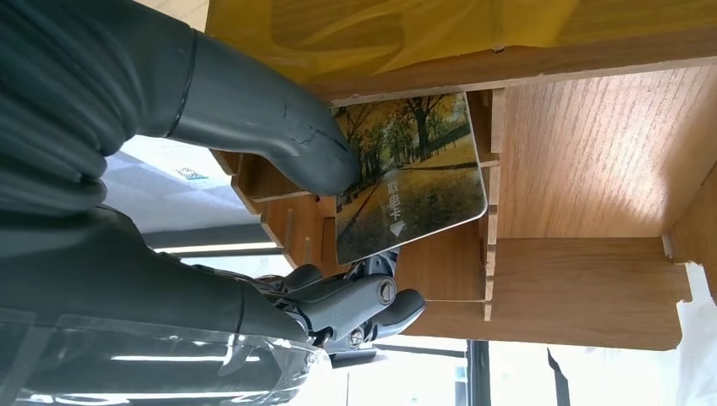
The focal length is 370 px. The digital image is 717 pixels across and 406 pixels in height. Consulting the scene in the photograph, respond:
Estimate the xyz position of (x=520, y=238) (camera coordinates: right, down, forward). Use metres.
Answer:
(0.108, 0.021, 0.242)

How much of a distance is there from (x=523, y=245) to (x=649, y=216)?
7.0cm

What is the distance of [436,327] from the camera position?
236mm

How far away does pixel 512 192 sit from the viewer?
210mm

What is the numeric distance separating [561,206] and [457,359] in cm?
369.1

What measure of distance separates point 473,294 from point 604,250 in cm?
9.2

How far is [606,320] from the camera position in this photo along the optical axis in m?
0.213

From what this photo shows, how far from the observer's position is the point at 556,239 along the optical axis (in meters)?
0.236

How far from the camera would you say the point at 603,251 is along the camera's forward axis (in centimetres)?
22.7

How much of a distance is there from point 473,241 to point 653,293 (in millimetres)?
107

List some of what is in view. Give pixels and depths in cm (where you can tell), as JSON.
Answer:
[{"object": "box", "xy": [584, 161], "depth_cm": 18.4}, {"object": "room key card", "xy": [410, 182]}]

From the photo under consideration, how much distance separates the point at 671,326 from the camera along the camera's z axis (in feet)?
0.670

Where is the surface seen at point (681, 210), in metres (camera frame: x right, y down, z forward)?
(0.179, 0.001, 0.199)

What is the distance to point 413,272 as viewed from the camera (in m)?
0.228

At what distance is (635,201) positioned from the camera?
0.200 metres
